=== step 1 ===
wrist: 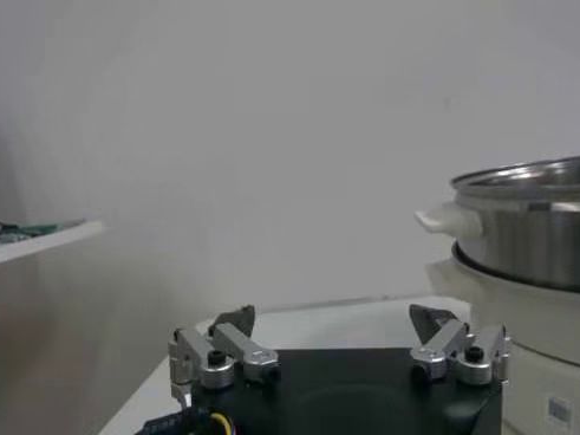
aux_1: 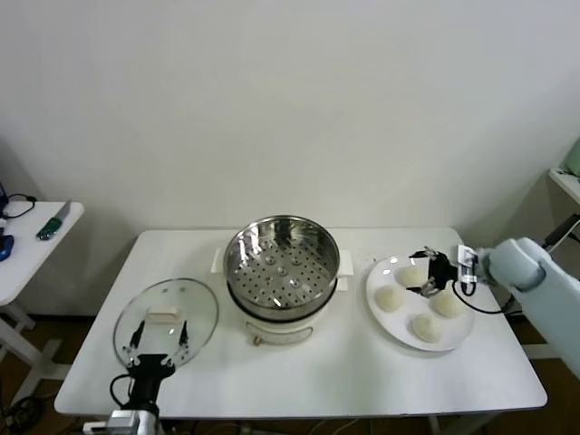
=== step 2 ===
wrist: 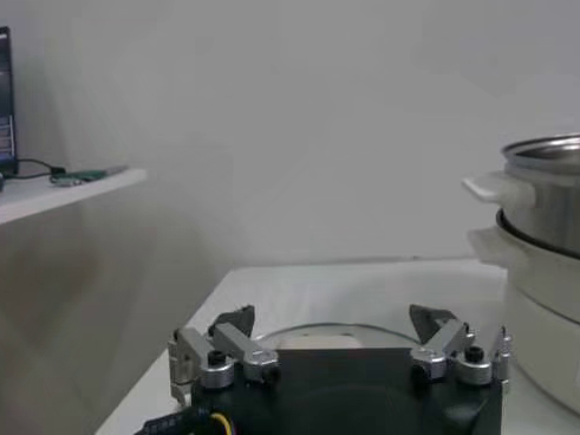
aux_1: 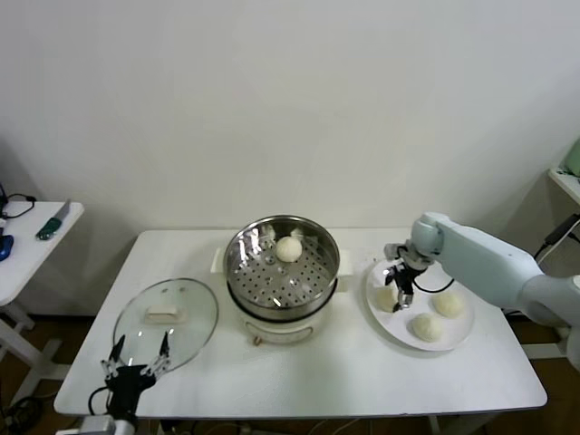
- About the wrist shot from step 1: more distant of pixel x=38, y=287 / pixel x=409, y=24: Pixel x=38, y=287.
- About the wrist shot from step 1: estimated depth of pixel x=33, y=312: 809 mm.
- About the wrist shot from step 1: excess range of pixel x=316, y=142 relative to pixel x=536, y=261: 407 mm.
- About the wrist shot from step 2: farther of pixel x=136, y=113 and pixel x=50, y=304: Pixel x=50, y=304.
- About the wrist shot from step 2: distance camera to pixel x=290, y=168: 716 mm.
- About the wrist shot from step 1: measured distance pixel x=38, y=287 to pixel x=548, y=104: 995 mm.
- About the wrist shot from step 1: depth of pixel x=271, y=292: 727 mm.
